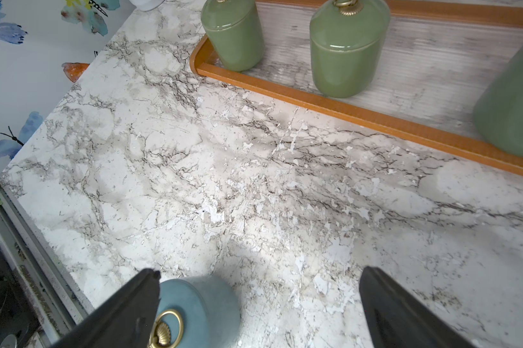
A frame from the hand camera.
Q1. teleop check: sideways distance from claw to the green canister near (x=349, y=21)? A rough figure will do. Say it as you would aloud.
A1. Eight centimetres right

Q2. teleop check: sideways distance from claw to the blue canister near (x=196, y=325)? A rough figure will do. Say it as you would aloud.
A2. Five centimetres left

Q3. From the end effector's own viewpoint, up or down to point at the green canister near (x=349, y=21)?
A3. Up

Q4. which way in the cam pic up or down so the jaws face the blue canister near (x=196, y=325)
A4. Down

